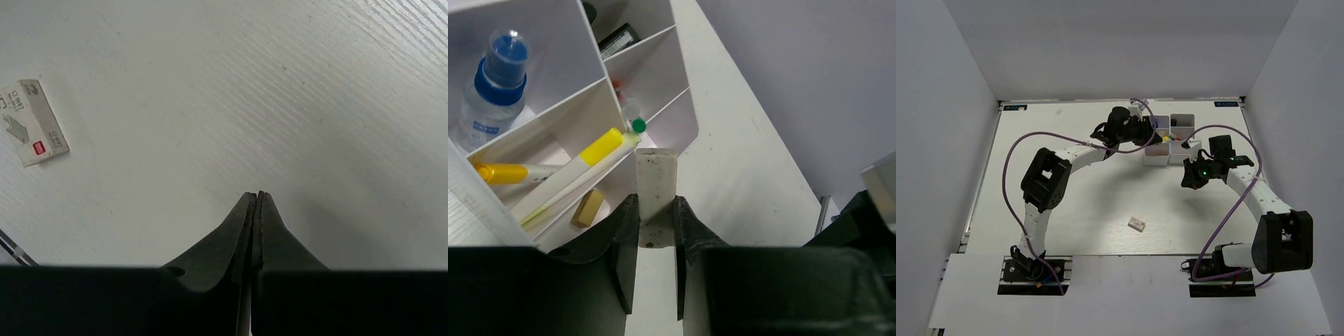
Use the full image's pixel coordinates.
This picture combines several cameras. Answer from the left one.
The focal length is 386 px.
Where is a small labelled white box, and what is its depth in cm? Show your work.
Pixel: (31, 121)
Opposite edges: (12, 85), (47, 160)
Size in the image = sqrt((47 - 12)^2 + (160 - 85)^2) = 83 px
Real size ≈ 5.5 cm
Distance = focal length * real size / size in the image = 386 * 5.5 / 83 = 25.6 cm
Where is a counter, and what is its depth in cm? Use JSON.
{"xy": [382, 65], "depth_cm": 20.6}
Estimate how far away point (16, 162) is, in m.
0.289
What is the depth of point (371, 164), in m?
0.218
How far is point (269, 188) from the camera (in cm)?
23.9
